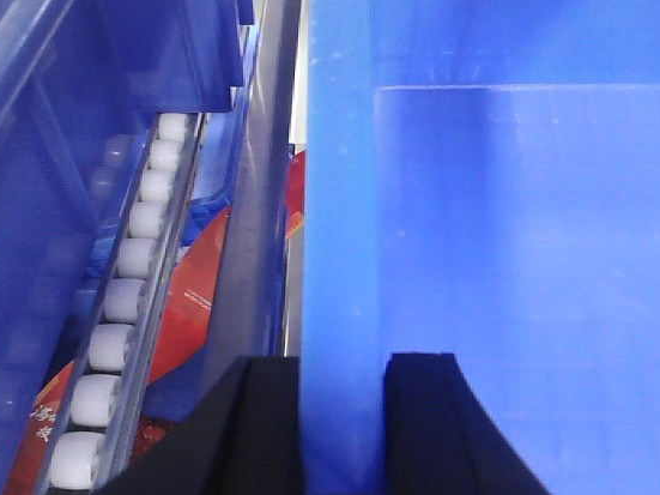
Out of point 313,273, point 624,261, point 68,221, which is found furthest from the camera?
point 68,221

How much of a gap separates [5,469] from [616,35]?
39.2 cm

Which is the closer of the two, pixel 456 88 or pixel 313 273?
pixel 313 273

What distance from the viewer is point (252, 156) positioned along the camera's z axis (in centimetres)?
45.3

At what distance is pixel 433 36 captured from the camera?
0.29 meters

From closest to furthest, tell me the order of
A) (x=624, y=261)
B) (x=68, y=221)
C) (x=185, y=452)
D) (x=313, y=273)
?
(x=185, y=452)
(x=313, y=273)
(x=624, y=261)
(x=68, y=221)

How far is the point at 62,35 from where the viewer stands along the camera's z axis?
1.065 feet

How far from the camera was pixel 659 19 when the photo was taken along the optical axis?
0.934 ft

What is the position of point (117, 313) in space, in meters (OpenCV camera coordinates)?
(-0.144, 0.045, 0.406)

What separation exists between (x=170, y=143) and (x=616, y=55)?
0.36 meters

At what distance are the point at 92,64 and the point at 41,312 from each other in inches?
6.35

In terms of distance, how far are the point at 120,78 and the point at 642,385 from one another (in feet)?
1.28

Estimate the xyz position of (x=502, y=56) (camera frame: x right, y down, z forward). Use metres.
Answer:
(0.089, -0.098, 0.302)

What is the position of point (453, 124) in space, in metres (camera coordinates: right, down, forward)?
(0.066, -0.066, 0.313)

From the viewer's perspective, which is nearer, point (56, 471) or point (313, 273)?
point (313, 273)

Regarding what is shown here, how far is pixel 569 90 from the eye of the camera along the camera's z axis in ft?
1.07

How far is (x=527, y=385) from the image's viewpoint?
26.5 cm

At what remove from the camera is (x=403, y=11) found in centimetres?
28.7

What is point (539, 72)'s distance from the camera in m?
0.32

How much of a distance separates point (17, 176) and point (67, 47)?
85mm

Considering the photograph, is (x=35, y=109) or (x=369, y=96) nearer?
(x=369, y=96)

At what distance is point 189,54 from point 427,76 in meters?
0.22

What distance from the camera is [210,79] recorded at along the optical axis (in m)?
0.49
